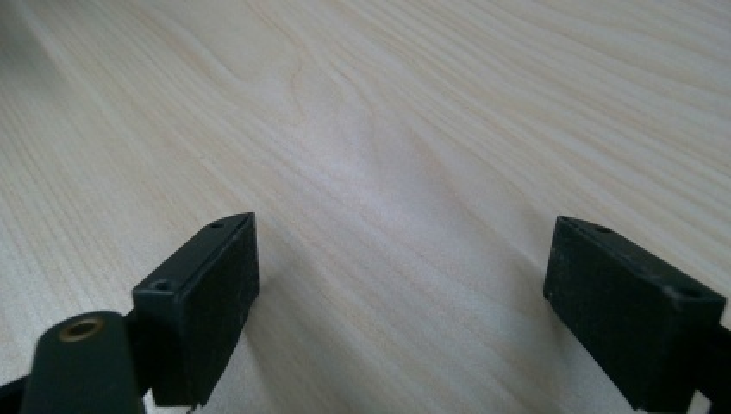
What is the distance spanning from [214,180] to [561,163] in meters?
0.115

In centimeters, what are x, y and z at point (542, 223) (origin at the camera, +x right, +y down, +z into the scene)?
(5.4, 0.5, 11.4)

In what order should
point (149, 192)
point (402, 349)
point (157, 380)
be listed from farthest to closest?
point (149, 192) → point (402, 349) → point (157, 380)

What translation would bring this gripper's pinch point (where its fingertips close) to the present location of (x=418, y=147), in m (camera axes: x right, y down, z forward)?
(0.009, -0.027, 0.015)

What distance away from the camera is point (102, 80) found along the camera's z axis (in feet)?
0.469

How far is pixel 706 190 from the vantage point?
120 millimetres

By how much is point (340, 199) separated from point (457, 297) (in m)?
0.045

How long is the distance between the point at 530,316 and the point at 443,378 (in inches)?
1.14

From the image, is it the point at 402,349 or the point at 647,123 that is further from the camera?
the point at 647,123

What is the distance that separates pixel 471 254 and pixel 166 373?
0.081 metres

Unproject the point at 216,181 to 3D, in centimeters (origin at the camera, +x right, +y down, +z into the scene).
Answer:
(-4.8, -0.8, 12.1)

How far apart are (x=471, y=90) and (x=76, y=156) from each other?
14.1cm

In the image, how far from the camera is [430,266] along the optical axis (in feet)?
0.352

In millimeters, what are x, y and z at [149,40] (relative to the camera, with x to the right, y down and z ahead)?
(-89, -68, 153)

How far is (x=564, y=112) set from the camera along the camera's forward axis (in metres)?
0.136

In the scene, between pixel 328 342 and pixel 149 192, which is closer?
pixel 328 342

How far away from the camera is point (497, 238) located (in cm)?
11.2

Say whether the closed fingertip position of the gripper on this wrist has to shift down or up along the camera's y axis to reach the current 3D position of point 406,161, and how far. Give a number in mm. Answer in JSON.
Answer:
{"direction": "up", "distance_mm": 22}

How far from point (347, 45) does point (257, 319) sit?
111mm

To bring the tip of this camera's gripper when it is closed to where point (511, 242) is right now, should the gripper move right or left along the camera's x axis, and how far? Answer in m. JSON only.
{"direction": "right", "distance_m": 0.035}

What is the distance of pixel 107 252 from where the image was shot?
10.9 centimetres

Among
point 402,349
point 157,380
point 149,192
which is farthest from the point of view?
point 149,192

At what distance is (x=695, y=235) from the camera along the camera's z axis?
11.2 cm

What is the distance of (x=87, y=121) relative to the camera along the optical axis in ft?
0.437

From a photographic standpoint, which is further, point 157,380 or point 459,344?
point 459,344

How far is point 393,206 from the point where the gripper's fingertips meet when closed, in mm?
8

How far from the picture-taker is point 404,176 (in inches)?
4.81
